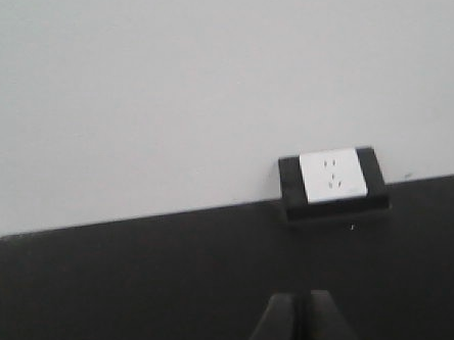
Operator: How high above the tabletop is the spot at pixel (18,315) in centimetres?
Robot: Its height is 0.0 cm.
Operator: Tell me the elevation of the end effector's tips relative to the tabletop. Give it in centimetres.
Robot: I'd estimate 25.1 cm.
